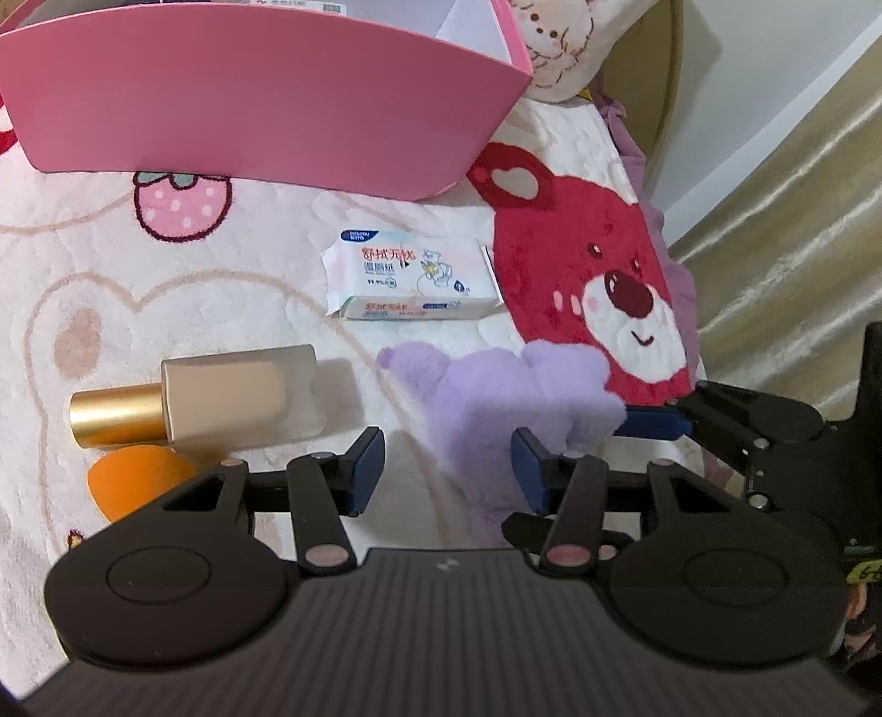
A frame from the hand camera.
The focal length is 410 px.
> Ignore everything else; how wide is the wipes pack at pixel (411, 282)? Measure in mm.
About 45 millimetres, judging by the image.
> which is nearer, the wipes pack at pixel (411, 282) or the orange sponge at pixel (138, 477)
The closer one is the orange sponge.
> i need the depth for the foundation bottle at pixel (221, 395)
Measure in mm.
Roughly 136 millimetres.
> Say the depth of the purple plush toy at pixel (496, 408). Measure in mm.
Close to 171 millimetres.
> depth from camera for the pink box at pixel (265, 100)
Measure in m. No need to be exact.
The camera is 0.15 metres from the pink box at pixel (265, 100).
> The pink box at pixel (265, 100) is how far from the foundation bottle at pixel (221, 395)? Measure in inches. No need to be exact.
My estimate is 5 inches.
